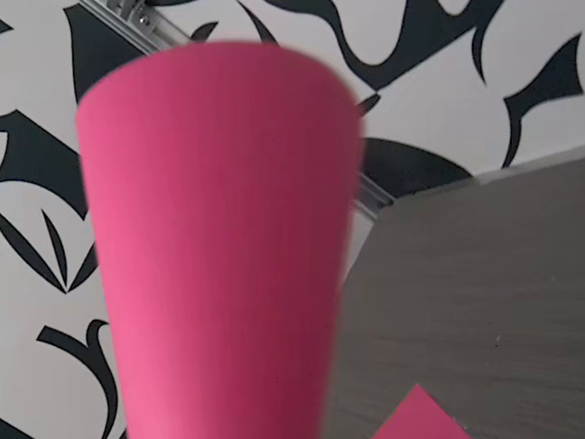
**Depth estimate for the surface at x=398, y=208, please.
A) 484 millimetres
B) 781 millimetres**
B)

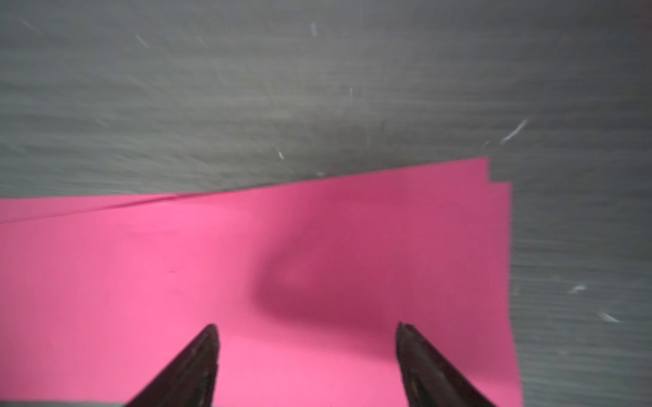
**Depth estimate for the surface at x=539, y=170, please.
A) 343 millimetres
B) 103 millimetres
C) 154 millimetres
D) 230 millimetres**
B)

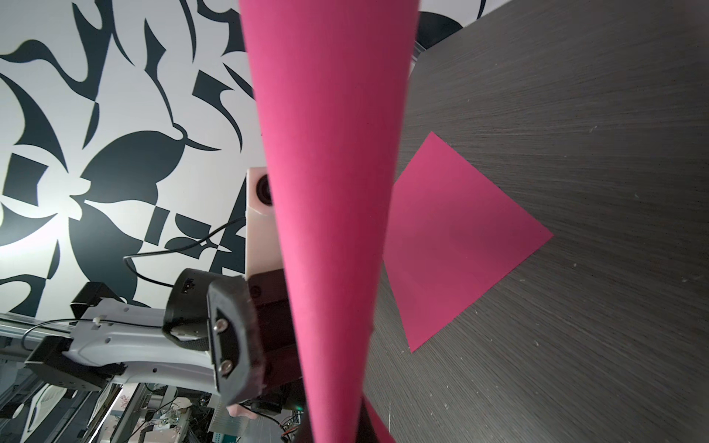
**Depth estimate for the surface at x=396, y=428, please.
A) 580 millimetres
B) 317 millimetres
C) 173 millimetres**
B)

